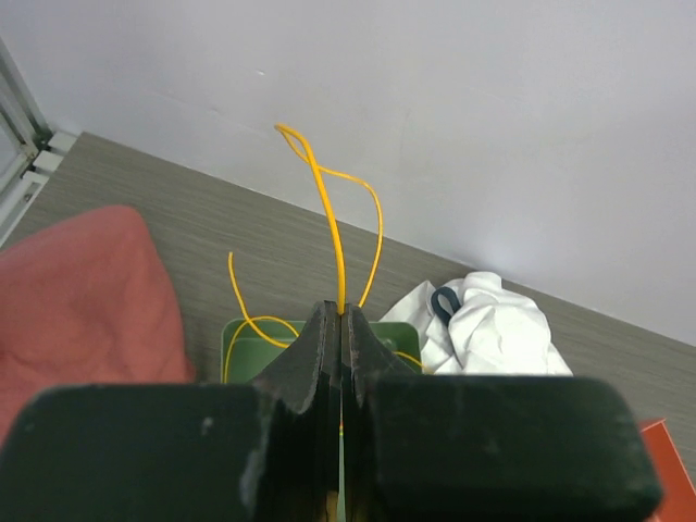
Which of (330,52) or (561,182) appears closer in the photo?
(330,52)

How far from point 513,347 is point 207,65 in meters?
0.383

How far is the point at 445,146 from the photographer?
36.8 centimetres

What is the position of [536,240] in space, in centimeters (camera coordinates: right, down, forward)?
(20.2, -2.4, 45.7)

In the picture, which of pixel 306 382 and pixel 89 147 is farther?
pixel 89 147

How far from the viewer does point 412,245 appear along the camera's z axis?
0.522 metres

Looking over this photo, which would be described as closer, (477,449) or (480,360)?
(477,449)

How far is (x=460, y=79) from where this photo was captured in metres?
0.309

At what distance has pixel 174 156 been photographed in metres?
0.474

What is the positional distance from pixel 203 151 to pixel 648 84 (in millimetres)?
395

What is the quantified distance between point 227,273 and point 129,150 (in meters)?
0.184

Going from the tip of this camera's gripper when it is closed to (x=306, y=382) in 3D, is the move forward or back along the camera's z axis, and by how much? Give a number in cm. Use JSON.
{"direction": "back", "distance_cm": 7.0}

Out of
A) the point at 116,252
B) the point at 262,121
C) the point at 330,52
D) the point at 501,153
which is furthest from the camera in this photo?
the point at 262,121

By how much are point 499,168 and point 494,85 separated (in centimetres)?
8.8

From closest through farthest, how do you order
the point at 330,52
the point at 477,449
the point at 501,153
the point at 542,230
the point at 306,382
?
the point at 477,449
the point at 306,382
the point at 330,52
the point at 501,153
the point at 542,230

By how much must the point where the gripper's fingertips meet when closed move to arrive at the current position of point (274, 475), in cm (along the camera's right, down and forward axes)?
(-0.3, 0.0, -11.2)

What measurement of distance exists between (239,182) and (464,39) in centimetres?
29.5

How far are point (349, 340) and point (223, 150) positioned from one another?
0.392 meters

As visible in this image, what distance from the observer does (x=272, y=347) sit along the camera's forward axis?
427 mm

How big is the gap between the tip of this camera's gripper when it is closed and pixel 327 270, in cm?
33.3

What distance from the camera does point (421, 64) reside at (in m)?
0.306

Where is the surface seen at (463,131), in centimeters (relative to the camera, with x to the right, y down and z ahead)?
(9.4, -10.8, 34.9)

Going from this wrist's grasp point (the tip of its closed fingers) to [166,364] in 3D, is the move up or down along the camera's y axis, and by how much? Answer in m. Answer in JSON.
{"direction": "down", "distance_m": 0.066}

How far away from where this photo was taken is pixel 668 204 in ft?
1.204

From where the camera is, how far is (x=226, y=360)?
0.390 meters

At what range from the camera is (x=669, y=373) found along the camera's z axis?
1.802 ft

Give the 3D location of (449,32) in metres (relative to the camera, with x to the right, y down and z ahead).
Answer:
(0.066, -0.152, 0.279)
